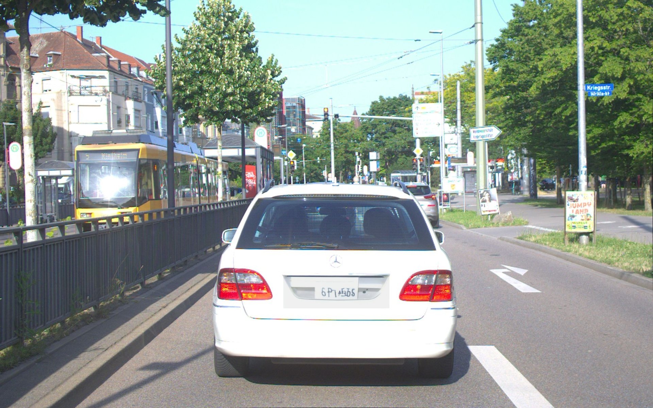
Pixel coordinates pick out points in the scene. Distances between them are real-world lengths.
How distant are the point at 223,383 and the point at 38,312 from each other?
1.59 meters

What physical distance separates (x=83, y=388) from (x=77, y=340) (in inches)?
83.9

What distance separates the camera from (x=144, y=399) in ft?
26.0

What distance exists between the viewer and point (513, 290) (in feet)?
52.2

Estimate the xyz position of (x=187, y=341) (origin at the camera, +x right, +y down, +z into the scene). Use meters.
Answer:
(-1.28, 1.32, 10.88)

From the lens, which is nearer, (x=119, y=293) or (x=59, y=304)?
(x=59, y=304)

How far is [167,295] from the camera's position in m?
14.0

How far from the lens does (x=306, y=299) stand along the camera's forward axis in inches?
300

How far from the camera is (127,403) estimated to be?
792cm

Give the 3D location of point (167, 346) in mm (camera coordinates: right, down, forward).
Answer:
(-1421, 1327, 10593)

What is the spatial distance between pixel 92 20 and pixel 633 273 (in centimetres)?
930

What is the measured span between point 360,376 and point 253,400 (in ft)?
3.47

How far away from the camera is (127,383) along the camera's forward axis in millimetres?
8712

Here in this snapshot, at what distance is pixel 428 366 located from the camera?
24.7ft

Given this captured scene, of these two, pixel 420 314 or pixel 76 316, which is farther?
pixel 76 316

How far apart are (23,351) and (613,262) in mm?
13023

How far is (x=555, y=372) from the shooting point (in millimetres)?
9321

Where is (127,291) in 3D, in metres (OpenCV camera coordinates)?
(-2.16, 0.99, 12.76)

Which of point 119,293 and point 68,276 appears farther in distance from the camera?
point 119,293

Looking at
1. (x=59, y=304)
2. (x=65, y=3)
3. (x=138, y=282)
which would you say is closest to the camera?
(x=59, y=304)

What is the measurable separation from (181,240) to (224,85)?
39.3 feet

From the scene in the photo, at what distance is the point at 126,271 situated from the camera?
12.8 m

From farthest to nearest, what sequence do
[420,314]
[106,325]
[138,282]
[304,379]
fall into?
[138,282] → [106,325] → [304,379] → [420,314]
